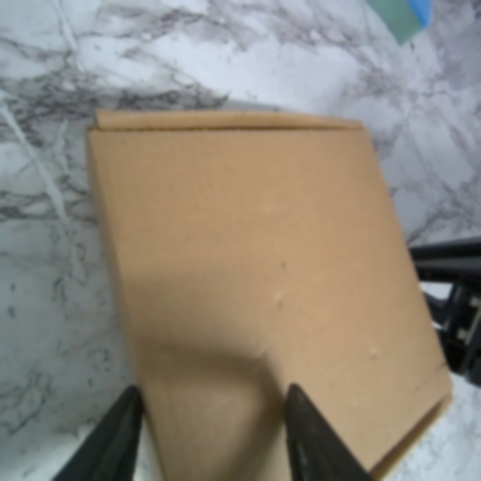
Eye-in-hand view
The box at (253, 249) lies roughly 2 in from the fingertips.
